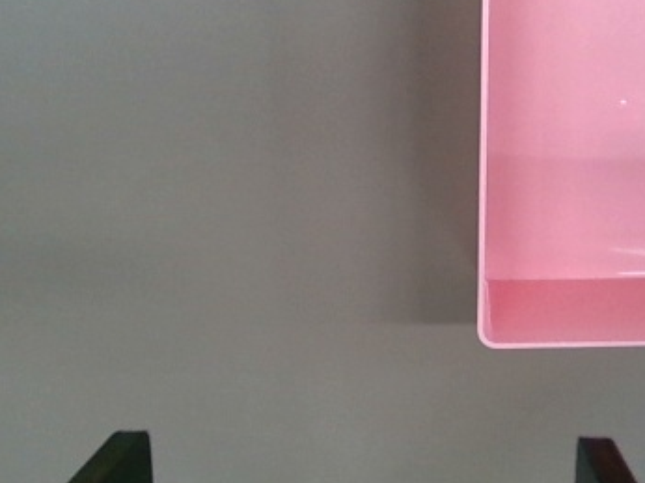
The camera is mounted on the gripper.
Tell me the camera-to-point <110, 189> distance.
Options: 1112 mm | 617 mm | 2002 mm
617 mm
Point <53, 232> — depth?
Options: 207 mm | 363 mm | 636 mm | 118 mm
636 mm
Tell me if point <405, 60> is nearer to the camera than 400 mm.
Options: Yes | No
No
